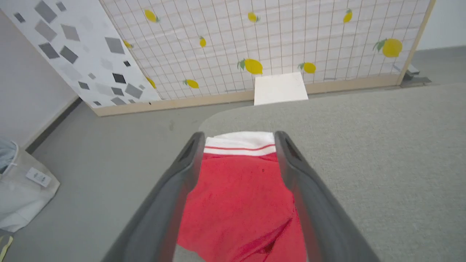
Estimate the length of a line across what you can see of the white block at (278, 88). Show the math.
Actual size ≈ 21.4 cm
Edges: (254, 91), (304, 85)
Apparent size = √((304 − 254)² + (91 − 85)²) = 50 px
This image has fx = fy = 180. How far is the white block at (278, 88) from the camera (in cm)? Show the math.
Distance = focal length × actual size ÷ apparent size = 180 × 21.4 ÷ 50 = 77.0 cm
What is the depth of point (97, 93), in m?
1.06
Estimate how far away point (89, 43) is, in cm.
82.0
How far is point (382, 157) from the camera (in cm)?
25.2
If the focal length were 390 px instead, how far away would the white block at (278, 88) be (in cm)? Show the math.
Distance = focal length × actual size ÷ apparent size = 390 × 21.4 ÷ 50 = 166.9 cm
